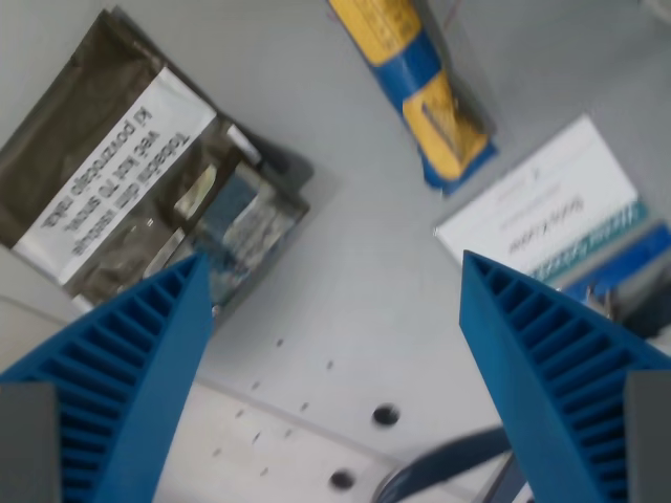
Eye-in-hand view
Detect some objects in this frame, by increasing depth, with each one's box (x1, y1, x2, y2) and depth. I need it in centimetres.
yellow and blue wrapper: [329, 0, 496, 194]; 30.1 cm
brown tobacco pouch: [0, 12, 248, 305]; 35.6 cm
white business card: [435, 116, 647, 282]; 36.7 cm
dark blue strap: [373, 428, 511, 503]; 43.7 cm

